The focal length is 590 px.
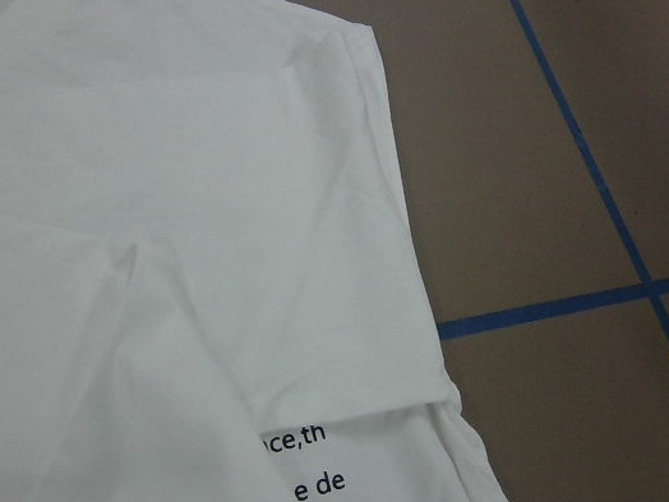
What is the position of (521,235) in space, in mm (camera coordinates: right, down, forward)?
(118, -10, 373)

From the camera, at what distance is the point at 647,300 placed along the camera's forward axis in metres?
0.387

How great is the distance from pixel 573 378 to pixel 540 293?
5.4 cm

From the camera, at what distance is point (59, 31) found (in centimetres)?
32.4

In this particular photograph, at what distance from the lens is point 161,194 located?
30.2 centimetres

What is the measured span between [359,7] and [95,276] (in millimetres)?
263

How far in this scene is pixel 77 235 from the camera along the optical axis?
0.279 meters

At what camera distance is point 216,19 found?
36.5cm

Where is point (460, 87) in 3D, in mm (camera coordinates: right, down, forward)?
(88, -114, 415)

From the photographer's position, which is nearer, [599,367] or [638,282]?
[599,367]

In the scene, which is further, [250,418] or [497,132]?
[497,132]

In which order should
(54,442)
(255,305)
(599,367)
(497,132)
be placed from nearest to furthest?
(54,442), (255,305), (599,367), (497,132)

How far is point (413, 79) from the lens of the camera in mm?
401

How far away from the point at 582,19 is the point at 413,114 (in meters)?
0.228

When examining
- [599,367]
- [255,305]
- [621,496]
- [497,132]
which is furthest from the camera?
[497,132]

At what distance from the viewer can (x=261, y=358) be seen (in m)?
0.281

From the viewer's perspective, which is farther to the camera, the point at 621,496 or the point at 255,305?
the point at 621,496

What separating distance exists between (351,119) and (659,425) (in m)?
0.260

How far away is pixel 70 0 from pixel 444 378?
0.290m

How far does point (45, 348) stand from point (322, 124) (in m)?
0.194

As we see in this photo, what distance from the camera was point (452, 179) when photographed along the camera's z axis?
1.227 ft

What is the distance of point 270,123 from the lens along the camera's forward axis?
1.132 feet

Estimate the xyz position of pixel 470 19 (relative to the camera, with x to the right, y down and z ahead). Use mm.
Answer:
(103, -176, 452)
